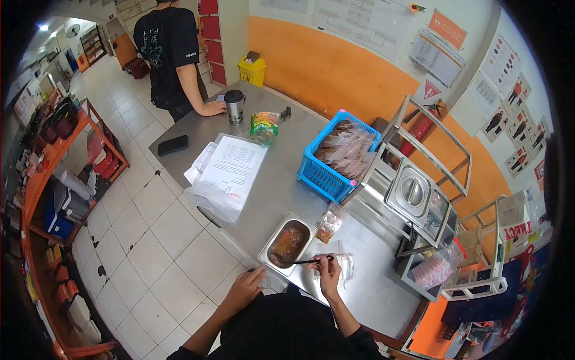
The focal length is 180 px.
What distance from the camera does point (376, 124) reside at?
1.37m

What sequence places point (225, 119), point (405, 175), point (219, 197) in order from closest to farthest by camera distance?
point (405, 175), point (219, 197), point (225, 119)

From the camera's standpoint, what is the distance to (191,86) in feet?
2.32

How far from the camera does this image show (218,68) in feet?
6.70

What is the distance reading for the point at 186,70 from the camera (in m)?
0.64

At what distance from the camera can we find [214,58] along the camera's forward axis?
6.261 ft

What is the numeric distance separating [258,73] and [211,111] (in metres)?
1.48

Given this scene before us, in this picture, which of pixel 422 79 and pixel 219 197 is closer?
pixel 219 197

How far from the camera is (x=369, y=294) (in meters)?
0.53

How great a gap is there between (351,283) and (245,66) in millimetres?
2309

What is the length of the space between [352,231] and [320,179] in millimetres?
249

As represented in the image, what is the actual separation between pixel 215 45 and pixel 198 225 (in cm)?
202.6

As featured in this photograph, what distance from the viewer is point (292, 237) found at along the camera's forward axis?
594 mm

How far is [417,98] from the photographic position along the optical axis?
1071 mm

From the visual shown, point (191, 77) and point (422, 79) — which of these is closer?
point (191, 77)

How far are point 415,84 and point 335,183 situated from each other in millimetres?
1217

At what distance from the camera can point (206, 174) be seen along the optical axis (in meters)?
0.71

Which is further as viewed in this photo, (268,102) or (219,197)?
(268,102)

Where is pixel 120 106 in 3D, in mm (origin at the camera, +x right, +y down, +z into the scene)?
(-2536, -1178, 1979)

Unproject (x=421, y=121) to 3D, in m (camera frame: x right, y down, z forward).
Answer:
(1.259, -0.500, 1.173)

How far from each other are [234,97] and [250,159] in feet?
0.91

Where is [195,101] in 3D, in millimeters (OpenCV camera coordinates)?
(-390, -372, 766)

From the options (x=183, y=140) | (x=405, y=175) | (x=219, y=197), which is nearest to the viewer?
(x=405, y=175)
